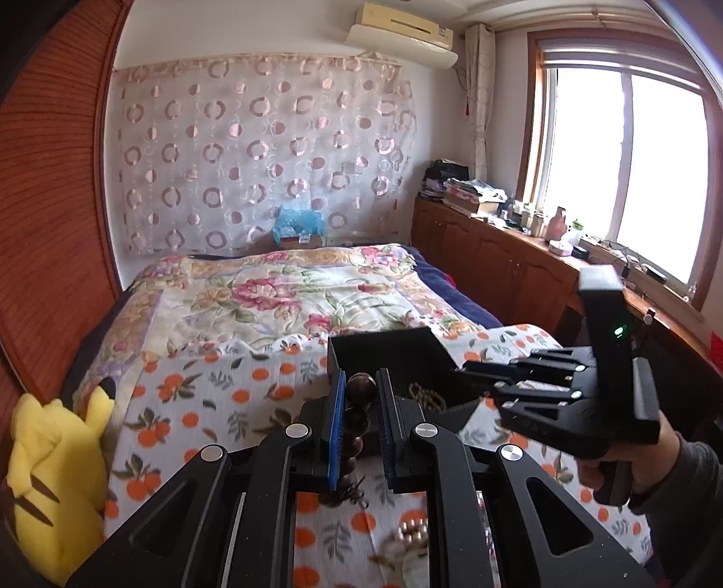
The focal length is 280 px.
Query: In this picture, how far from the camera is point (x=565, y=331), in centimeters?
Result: Somewhere near 121.5 cm.
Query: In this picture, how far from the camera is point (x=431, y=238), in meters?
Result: The camera is 2.118 m from point (x=431, y=238).
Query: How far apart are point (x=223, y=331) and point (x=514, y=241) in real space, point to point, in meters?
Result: Just about 1.511 m.
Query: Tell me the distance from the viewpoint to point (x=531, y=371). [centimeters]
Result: 20.8 cm from the camera.
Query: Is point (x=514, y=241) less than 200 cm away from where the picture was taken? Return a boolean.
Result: true
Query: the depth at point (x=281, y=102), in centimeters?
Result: I'd estimate 148.5 cm.
